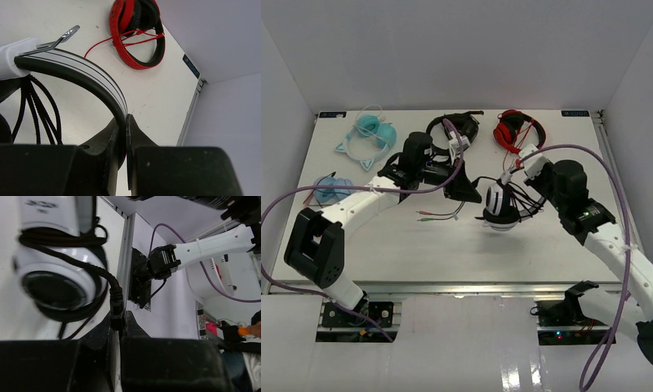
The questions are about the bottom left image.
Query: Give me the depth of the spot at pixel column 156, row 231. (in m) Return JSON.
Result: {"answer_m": 0.740}
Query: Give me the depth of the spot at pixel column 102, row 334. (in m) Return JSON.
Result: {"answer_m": 0.090}
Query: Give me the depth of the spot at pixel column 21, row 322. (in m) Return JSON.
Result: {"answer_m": 0.277}
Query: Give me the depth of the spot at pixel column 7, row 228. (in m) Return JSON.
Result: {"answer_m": 0.304}
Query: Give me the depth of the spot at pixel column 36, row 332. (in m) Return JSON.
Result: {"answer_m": 0.289}
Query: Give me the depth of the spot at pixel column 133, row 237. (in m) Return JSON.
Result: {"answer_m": 0.597}
